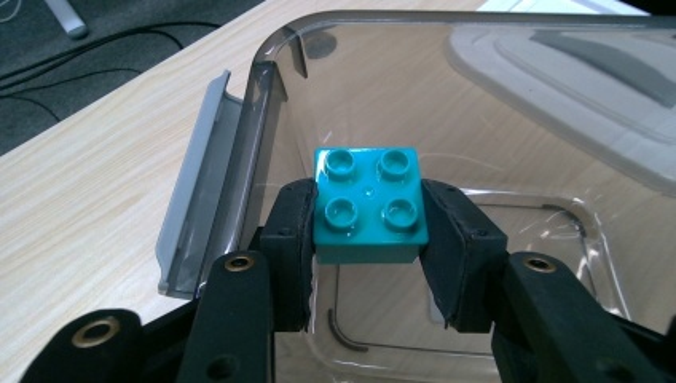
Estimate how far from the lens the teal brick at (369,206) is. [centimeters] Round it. ~10 centimeters
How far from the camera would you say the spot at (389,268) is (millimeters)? ~229 millimeters
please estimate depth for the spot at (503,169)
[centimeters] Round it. ~26 centimeters
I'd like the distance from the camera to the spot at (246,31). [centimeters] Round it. ~35 centimeters
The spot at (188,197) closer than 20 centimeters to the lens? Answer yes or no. yes
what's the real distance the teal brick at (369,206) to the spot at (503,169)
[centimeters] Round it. ~20 centimeters
